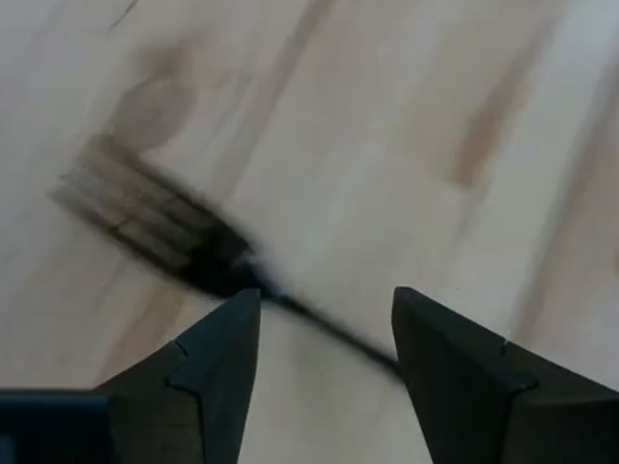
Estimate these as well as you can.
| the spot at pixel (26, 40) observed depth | 10 cm |
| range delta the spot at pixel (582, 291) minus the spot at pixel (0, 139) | 9 cm |
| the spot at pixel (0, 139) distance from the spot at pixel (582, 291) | 22 cm |
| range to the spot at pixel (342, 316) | 14 cm |
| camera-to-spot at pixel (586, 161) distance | 19 cm |
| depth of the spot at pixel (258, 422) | 13 cm |
